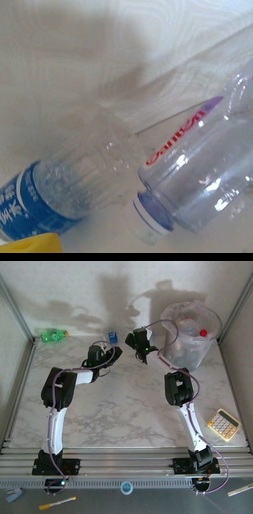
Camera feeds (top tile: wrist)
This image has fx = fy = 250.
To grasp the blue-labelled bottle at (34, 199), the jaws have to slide left.
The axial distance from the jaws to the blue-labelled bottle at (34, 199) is 8.6 cm.
